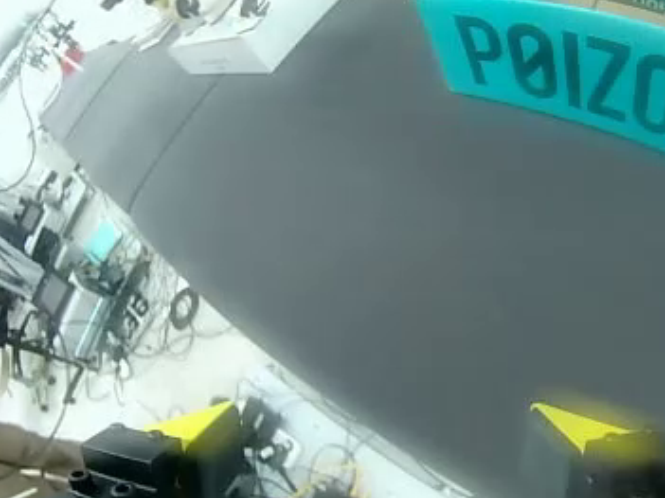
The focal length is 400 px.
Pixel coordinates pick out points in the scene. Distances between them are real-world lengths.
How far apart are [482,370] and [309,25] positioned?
730 mm

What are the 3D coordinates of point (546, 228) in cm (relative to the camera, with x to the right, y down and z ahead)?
(20.7, -2.2, 35.0)

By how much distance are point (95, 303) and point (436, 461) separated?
207.7 cm

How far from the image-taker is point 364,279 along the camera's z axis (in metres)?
0.430

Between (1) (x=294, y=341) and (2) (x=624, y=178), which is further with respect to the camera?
(1) (x=294, y=341)

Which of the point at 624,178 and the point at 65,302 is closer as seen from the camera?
the point at 624,178

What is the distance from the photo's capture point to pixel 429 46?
0.547m

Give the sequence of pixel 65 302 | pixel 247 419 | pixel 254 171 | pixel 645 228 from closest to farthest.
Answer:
pixel 645 228
pixel 254 171
pixel 247 419
pixel 65 302

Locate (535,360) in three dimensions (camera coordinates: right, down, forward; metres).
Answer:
(0.175, 0.098, 0.308)

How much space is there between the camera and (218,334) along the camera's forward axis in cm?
157.4

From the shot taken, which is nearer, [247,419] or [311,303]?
[311,303]

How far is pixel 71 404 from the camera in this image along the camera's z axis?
202.8 cm

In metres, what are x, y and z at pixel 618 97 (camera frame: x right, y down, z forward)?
(0.275, -0.156, 0.299)

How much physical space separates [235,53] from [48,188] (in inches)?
161.11

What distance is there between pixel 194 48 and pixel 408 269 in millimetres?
740

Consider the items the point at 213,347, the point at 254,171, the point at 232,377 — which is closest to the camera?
the point at 254,171

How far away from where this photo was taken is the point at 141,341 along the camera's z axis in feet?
6.032

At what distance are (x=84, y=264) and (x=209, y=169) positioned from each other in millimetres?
2054

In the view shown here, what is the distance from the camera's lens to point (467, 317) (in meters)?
0.356

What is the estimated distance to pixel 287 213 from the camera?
1.742ft

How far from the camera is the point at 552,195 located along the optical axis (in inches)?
14.16

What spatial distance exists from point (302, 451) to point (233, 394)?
450mm

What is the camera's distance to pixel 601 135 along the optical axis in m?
0.355
